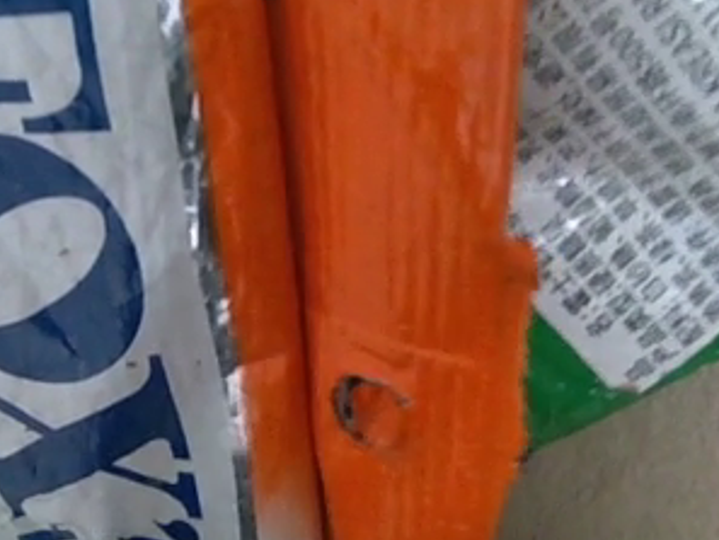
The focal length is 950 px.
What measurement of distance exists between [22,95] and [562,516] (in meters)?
0.066

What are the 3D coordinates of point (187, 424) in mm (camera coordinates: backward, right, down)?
(-71, -13, 12)

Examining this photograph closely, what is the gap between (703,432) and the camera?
90 mm

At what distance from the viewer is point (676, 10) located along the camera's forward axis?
0.062 m

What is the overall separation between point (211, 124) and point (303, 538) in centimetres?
3.5

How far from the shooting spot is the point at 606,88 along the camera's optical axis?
0.066m

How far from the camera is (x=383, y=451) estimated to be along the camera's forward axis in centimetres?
6.6

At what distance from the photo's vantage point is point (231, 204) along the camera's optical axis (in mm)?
63

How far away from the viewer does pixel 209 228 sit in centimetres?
6.3

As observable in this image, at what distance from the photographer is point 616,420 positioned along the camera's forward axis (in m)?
0.093

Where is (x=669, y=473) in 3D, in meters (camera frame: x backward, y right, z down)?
(-0.092, 0.029, 0.019)

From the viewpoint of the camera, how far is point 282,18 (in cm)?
5.9

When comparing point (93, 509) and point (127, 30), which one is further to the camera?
point (93, 509)

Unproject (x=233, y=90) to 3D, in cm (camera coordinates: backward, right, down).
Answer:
(-6.0, -0.8, -1.1)

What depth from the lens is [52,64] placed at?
0.059 m

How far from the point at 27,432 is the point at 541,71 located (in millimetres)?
48

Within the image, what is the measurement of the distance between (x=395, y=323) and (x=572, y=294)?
0.017m
